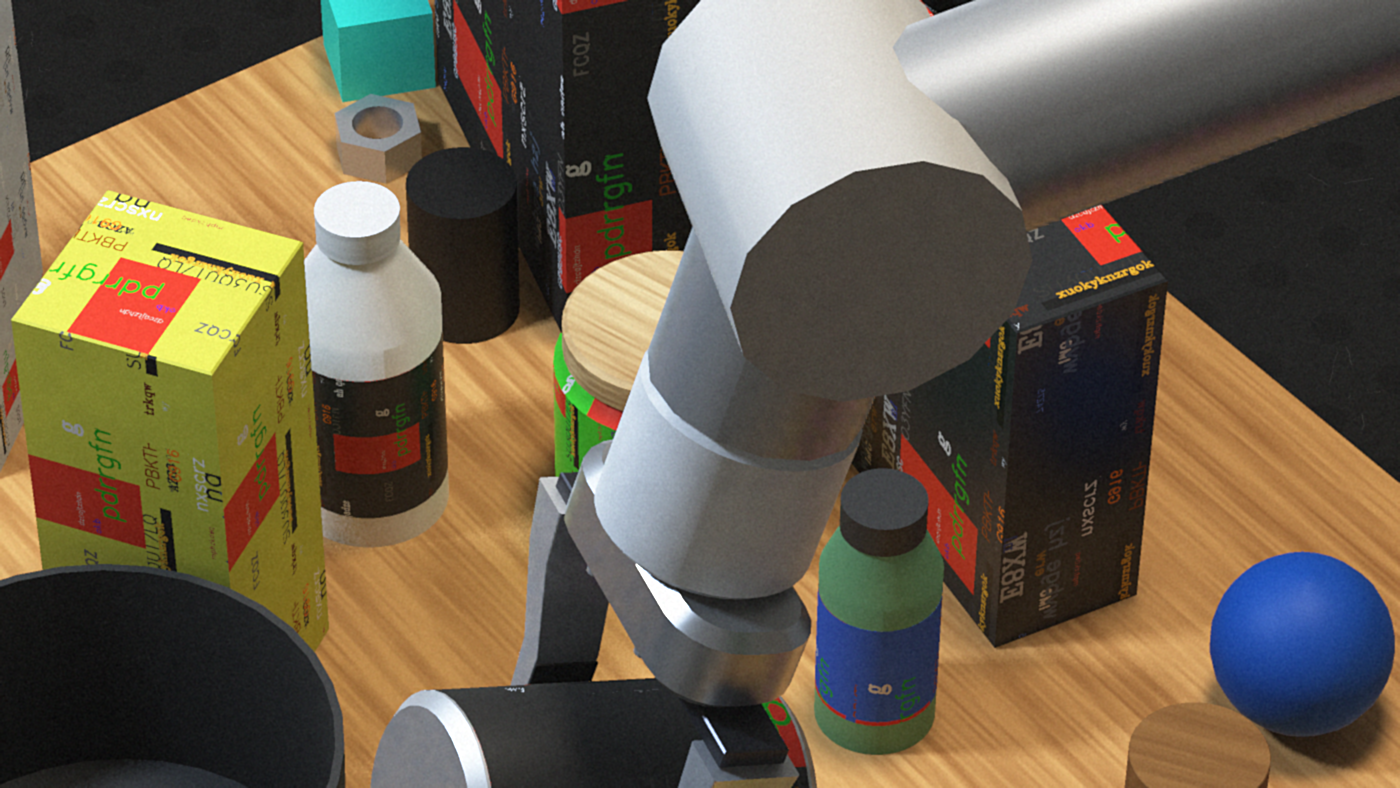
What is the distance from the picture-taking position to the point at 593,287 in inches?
66.53

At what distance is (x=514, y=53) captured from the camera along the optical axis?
1.782 metres

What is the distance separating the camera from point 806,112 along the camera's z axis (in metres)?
1.174

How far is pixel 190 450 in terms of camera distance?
5.080ft

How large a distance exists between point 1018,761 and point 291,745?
25.7cm

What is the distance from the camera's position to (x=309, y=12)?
3040 millimetres

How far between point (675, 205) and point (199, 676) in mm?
289

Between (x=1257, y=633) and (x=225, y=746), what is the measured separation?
14.16 inches

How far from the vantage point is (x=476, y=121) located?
6.142 feet

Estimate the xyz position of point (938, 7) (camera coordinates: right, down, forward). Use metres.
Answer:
(0.090, -0.146, 1.774)

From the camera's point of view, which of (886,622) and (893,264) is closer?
(893,264)

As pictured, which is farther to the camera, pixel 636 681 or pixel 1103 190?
pixel 636 681

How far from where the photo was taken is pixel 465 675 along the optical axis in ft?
5.509

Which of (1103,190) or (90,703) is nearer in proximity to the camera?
(1103,190)

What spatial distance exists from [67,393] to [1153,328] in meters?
0.373

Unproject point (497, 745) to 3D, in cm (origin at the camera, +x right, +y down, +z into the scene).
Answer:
(-5.6, 9.7, 128.9)

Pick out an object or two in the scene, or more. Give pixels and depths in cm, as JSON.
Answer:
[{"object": "ball", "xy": [1302, 644], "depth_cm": 161.6}, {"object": "nut", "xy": [378, 138], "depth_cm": 189.9}]

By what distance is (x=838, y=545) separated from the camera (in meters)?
1.606
